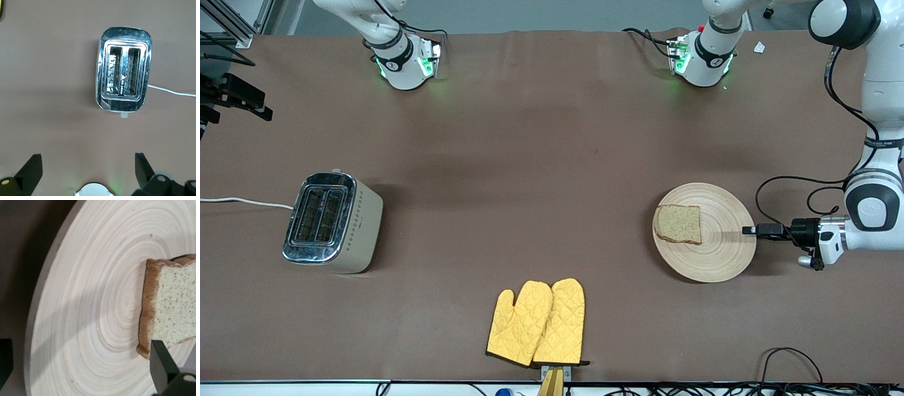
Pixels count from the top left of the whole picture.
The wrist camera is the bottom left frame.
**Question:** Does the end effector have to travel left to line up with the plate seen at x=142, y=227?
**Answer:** No.

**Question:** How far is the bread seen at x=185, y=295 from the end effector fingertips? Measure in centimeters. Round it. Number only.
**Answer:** 17

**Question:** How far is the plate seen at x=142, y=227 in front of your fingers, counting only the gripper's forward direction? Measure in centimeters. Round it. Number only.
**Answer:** 7

